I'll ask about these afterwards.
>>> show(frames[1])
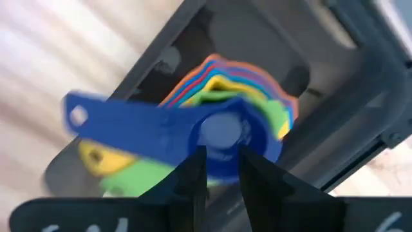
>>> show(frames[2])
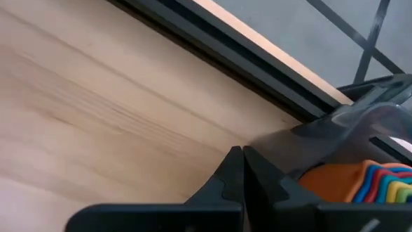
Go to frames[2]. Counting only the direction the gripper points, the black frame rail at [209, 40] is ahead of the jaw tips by 2in.
